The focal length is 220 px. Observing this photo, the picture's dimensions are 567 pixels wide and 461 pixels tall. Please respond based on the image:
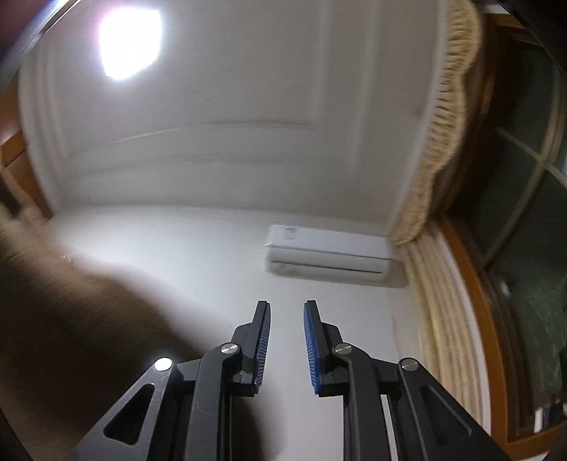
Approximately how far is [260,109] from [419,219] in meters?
1.354

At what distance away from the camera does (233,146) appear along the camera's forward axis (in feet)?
5.110

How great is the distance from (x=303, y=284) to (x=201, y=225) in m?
1.025

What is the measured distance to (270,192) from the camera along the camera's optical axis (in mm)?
1815

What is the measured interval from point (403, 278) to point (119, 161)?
2.909 metres

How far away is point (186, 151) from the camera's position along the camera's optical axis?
5.271ft

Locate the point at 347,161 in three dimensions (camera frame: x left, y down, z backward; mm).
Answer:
(-449, -663, -1516)

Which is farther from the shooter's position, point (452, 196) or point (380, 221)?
point (380, 221)

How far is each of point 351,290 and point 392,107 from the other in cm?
128.1

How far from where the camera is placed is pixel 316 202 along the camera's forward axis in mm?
1824

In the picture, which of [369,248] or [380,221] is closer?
[369,248]

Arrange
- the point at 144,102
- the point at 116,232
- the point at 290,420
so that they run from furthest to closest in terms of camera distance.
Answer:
the point at 116,232 → the point at 144,102 → the point at 290,420

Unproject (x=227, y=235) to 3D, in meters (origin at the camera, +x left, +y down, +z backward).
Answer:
(0.480, -0.103, -1.687)

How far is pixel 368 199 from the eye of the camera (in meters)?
1.720

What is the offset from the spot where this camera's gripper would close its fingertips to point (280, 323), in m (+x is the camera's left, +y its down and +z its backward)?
(0.045, 0.399, -1.100)

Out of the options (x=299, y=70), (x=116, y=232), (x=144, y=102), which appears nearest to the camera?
(x=299, y=70)

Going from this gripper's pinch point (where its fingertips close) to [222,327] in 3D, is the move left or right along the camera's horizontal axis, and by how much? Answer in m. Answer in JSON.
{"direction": "left", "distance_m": 0.387}

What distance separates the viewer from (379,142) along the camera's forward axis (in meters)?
1.346

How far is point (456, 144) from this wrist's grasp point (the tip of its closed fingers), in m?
1.306

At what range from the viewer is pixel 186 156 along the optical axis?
1645mm

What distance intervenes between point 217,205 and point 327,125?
1.221 m

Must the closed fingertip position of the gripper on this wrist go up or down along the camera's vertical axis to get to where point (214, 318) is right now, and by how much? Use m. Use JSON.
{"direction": "down", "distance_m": 0.384}

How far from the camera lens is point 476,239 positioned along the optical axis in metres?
1.017

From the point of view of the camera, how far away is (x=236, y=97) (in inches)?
49.55

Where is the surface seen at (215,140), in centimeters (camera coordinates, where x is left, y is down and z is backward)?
(57.7, -86.6, -152.5)

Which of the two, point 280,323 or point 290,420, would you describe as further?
point 280,323

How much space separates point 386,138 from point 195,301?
172.9cm
